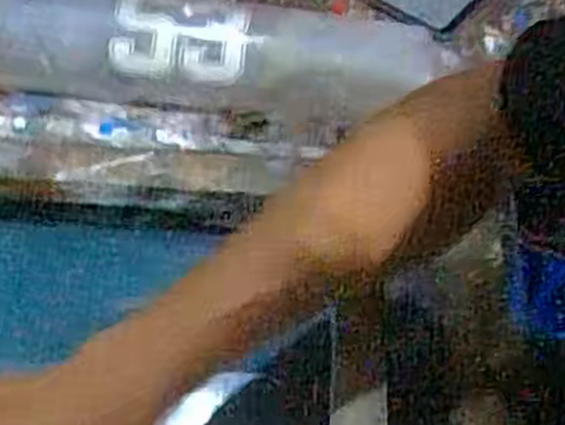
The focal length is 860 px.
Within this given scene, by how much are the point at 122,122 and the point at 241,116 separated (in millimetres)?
89

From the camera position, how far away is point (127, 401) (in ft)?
1.281

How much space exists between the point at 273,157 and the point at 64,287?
0.583 ft

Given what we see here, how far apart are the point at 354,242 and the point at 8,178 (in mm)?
250

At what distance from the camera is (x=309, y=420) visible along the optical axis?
48.5 centimetres

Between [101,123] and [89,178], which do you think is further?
[101,123]

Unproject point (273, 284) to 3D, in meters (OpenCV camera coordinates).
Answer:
(-0.004, 0.035, 0.419)

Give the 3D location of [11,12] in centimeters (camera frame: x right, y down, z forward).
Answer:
(-19.0, -14.0, 59.1)

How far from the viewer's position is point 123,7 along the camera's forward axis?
59.3cm

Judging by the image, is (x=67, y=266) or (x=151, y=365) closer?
(x=151, y=365)

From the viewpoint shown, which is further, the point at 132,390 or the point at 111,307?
the point at 111,307

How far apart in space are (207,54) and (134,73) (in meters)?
0.054

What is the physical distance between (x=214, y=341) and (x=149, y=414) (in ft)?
0.148

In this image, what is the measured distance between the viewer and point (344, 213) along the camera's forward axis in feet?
1.404

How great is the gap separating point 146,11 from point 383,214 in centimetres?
26.1

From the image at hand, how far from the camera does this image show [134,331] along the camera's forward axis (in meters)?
0.407

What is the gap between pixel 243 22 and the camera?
0.608 metres

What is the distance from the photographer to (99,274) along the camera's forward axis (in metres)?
0.560

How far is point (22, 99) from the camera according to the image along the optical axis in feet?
2.075

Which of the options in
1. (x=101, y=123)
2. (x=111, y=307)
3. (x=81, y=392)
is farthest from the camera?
(x=101, y=123)

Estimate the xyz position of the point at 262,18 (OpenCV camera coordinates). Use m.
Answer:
(-0.014, -0.140, 0.615)

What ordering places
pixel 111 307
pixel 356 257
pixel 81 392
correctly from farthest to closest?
pixel 111 307 > pixel 356 257 > pixel 81 392

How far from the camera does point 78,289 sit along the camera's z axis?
0.554 m
